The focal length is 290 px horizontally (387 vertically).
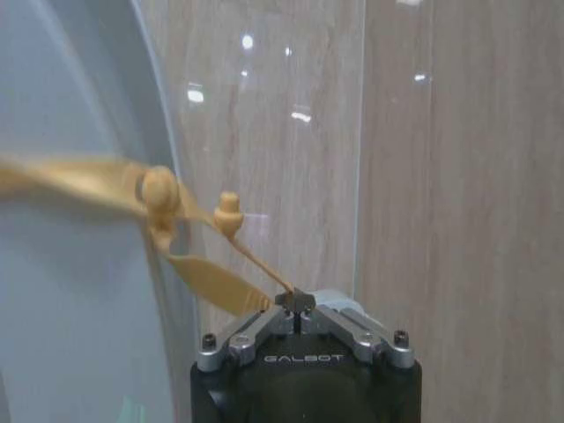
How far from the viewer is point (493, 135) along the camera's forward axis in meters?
0.355

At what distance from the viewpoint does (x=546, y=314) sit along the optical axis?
0.279 meters

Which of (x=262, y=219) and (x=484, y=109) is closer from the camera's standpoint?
(x=484, y=109)

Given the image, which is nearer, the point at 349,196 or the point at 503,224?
the point at 503,224

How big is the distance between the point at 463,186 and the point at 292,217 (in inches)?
13.70

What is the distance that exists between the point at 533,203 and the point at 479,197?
0.069 meters

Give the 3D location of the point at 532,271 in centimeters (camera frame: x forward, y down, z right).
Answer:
(29.5, 4.4, 26.1)

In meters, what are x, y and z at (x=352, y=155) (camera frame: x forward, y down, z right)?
(0.678, -0.108, 0.160)

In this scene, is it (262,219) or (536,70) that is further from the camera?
(262,219)

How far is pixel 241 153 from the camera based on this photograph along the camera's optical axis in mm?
629

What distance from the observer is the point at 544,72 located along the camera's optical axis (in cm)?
30.1

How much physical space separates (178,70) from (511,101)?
0.582 meters

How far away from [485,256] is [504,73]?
0.171 m

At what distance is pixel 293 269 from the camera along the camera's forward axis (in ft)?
2.114

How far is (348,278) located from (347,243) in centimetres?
6.2

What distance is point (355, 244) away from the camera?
0.672 m

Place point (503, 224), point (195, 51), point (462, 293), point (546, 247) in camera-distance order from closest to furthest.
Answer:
point (546, 247), point (503, 224), point (462, 293), point (195, 51)

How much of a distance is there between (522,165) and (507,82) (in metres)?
0.083

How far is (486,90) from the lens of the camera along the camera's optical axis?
0.370 m

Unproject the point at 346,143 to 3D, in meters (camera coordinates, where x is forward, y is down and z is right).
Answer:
(0.676, -0.129, 0.147)

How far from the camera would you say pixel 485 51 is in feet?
1.235

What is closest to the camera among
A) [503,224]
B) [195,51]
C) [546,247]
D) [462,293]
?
[546,247]

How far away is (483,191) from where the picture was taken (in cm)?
36.3
